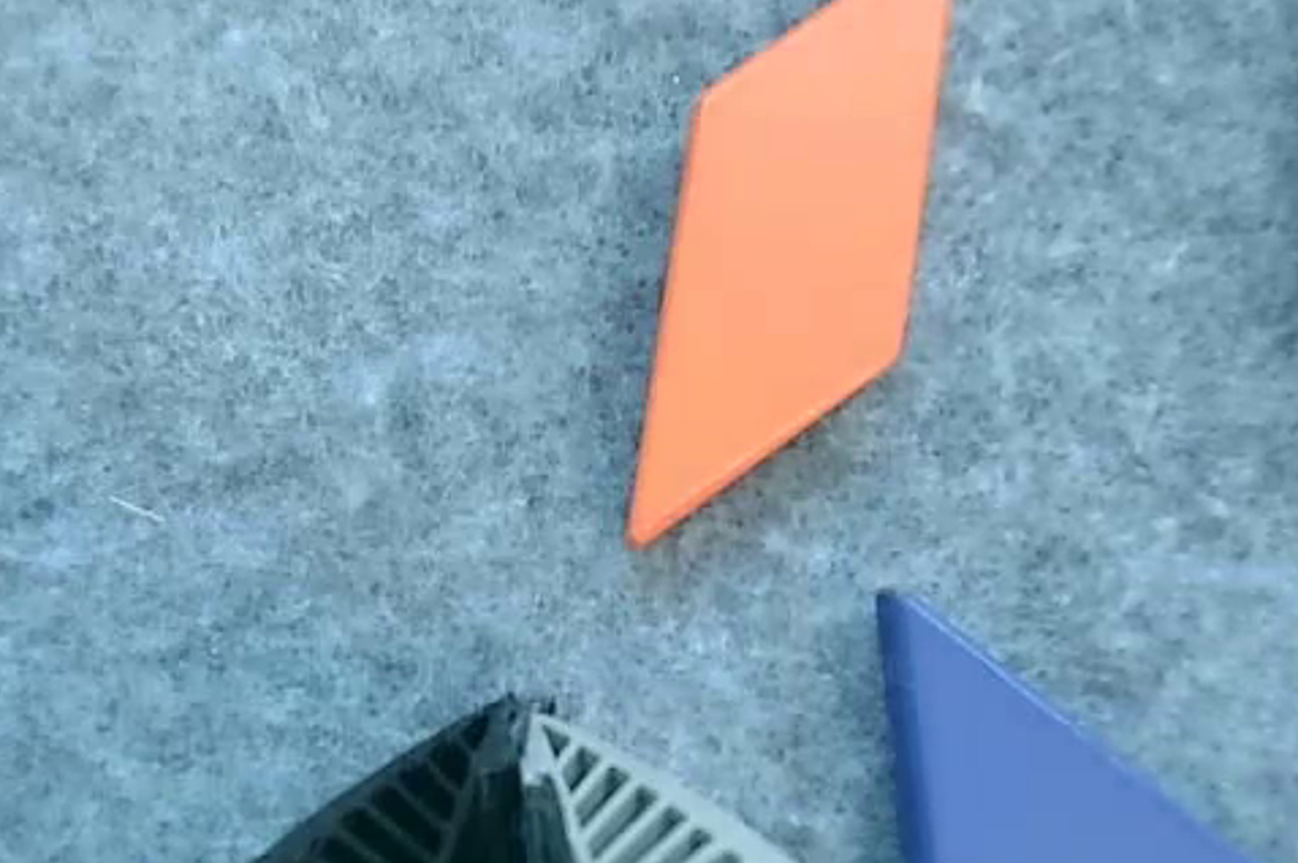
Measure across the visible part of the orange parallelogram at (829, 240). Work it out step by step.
Real span ≈ 2.5 cm
Edge pixels: (676, 217), (915, 254)
Span in the image = √((915 − 676)² + (254 − 217)²) = 242 px
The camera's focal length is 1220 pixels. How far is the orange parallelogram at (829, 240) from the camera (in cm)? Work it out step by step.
Distance = focal length × real span / span in the image = 1220 × 2.5 / 242 = 12.6 cm
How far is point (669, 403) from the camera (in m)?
0.125
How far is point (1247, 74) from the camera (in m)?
0.136
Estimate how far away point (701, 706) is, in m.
0.131
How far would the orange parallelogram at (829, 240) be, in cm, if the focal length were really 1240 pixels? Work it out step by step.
Distance = focal length × real span / span in the image = 1240 × 2.5 / 242 = 12.8 cm
